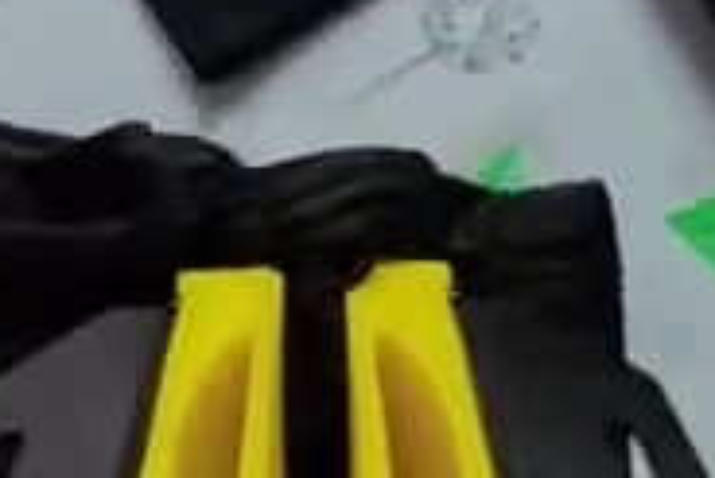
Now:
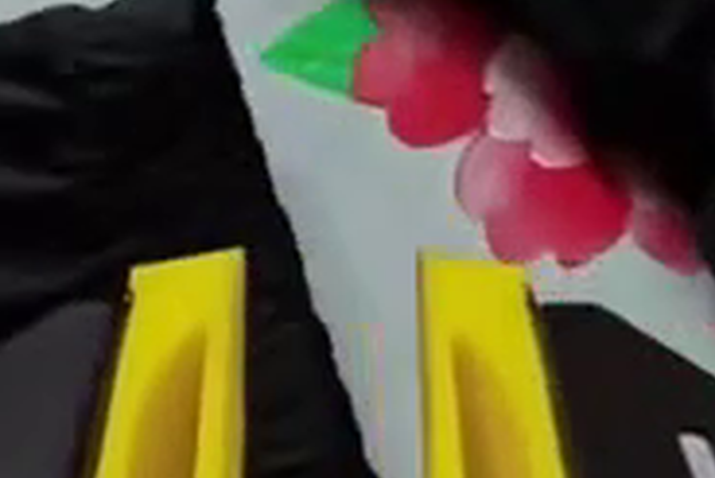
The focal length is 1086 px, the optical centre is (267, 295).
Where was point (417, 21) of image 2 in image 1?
out of view
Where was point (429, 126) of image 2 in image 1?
out of view
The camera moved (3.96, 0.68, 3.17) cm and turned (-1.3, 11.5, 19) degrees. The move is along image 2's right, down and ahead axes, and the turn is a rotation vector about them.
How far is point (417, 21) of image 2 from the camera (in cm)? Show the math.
Match in image 1: out of view, so can't triangulate
Estimated depth ≈ 27.4 cm
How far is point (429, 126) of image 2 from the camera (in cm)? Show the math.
Match in image 1: out of view, so can't triangulate
Estimated depth ≈ 26.9 cm
